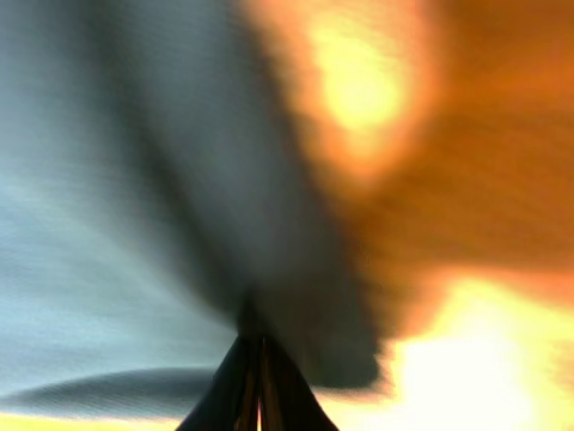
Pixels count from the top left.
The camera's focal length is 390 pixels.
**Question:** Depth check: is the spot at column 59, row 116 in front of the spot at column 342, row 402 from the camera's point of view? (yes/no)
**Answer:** Yes.

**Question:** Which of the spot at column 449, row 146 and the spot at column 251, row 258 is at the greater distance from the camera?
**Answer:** The spot at column 251, row 258.

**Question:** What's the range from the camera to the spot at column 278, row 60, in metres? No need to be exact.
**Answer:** 0.07 m.

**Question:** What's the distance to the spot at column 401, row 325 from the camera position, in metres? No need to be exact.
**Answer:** 0.09 m.

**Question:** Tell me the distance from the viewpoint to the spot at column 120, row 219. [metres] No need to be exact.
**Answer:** 0.09 m.

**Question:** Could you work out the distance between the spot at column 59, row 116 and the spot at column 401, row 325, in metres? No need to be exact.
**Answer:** 0.09 m.

